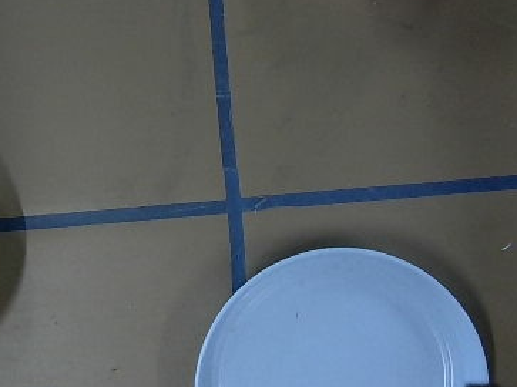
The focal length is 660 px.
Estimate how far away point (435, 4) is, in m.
0.464
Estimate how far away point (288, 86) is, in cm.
46.6
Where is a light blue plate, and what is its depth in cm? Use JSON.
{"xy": [341, 379], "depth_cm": 47.3}
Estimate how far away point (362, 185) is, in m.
0.470
